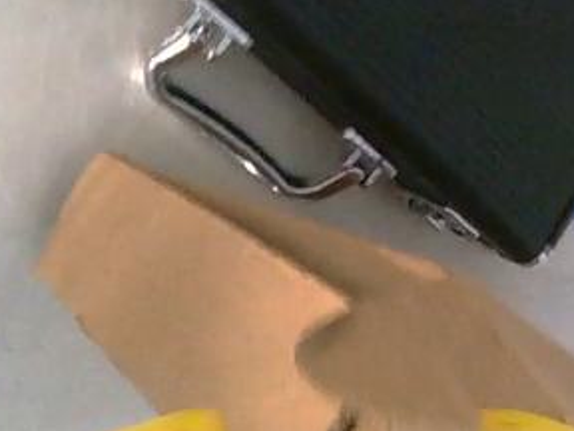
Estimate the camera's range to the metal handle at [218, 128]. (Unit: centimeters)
It's about 32.0 centimeters away.

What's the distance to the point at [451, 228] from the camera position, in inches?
15.6 inches.

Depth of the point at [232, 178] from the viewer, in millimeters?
Depth: 342 millimeters.

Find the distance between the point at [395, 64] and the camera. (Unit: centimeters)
About 28.7 centimeters from the camera.

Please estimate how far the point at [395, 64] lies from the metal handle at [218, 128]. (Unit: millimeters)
They're about 79 millimeters apart.

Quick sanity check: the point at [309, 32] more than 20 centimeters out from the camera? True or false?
True

